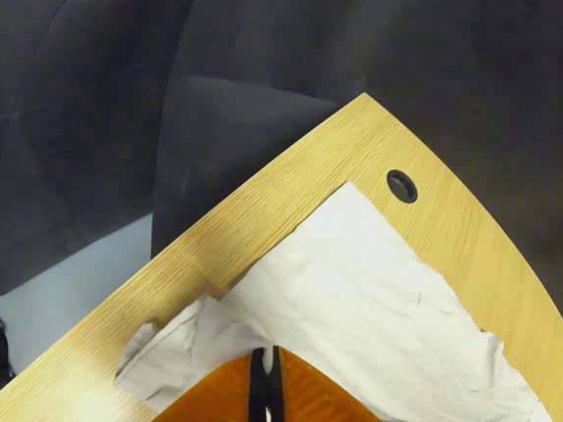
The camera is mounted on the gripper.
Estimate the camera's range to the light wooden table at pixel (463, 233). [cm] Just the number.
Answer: 42.8
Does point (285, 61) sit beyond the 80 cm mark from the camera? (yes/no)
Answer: No.
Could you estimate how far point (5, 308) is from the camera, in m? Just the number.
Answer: 0.616
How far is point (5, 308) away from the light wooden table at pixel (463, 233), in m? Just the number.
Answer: 1.156
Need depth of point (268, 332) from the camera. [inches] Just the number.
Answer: 9.7
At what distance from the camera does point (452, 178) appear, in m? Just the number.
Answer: 0.487
